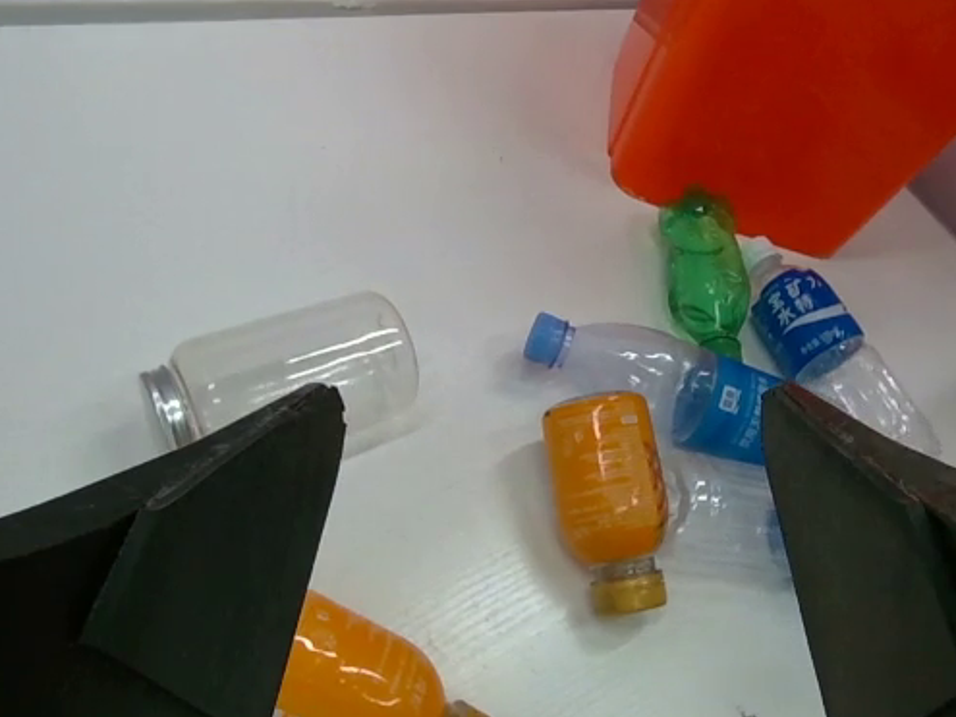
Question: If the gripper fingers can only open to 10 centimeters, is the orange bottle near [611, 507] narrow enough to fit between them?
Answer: yep

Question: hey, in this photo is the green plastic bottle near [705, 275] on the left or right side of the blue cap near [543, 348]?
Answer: right

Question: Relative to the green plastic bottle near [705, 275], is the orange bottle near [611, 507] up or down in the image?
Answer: down

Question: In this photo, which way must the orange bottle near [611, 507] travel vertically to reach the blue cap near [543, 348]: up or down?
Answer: up

